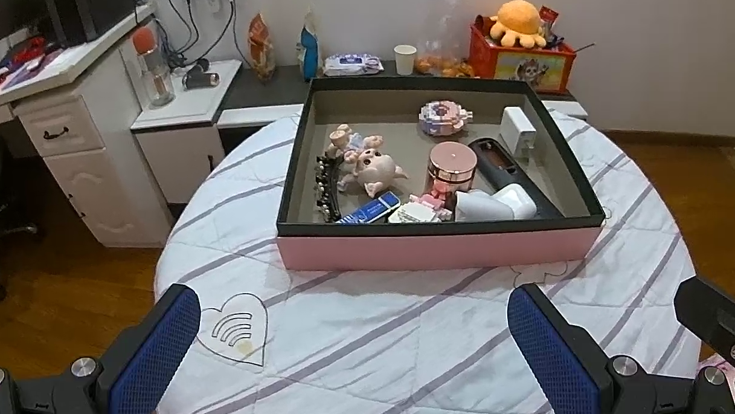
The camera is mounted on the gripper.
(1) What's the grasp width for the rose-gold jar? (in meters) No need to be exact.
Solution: 0.04 meters.
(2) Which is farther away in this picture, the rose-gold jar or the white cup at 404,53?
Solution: The white cup.
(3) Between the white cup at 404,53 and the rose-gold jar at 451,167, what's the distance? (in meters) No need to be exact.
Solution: 0.94 meters.
